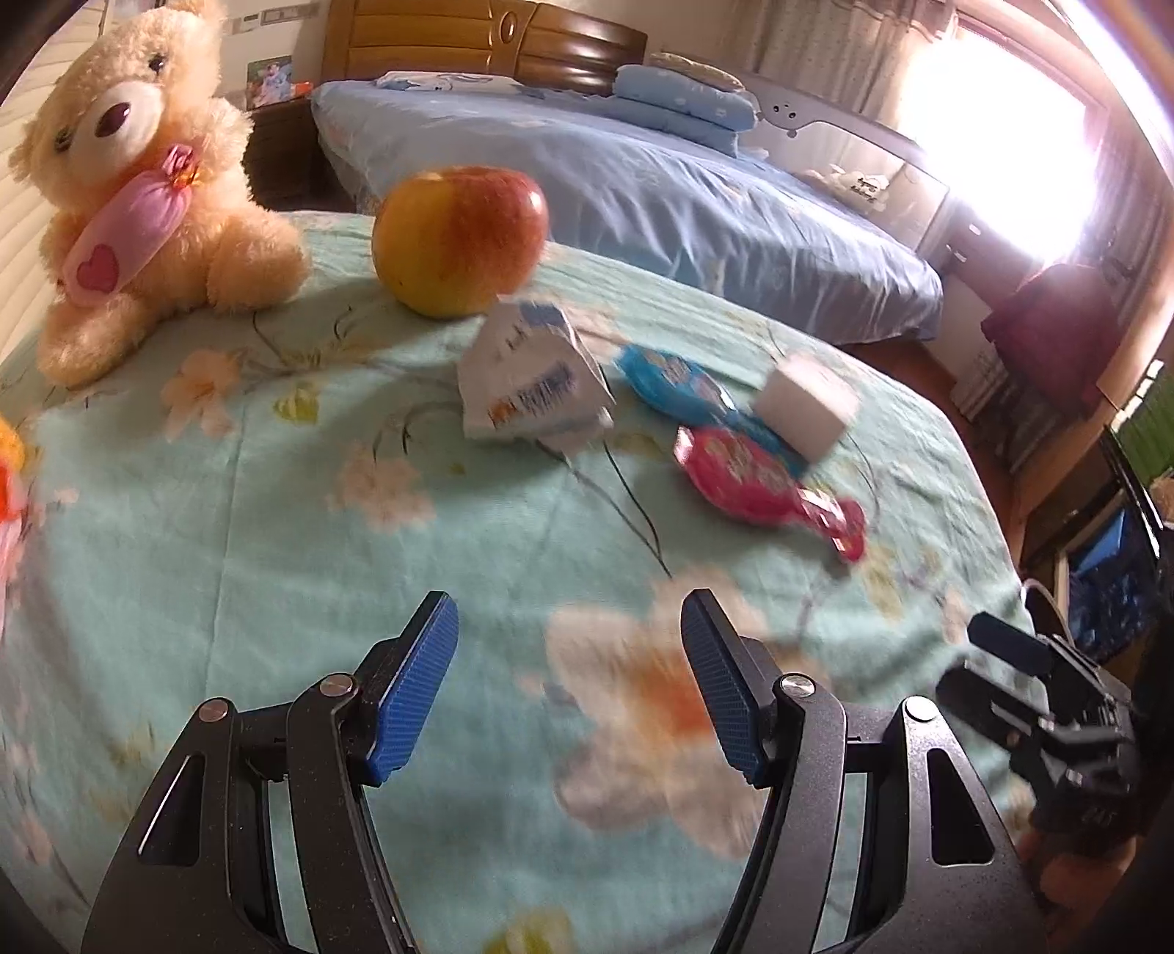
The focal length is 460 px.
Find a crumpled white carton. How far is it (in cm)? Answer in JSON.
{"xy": [530, 384], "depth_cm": 15.9}
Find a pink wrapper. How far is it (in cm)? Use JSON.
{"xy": [764, 485], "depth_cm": 17.4}
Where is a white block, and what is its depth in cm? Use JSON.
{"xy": [808, 404], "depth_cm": 18.9}
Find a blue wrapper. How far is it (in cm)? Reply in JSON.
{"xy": [676, 382], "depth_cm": 20.1}
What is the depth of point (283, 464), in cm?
14.6
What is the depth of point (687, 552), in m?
0.163
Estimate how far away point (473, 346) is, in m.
0.163
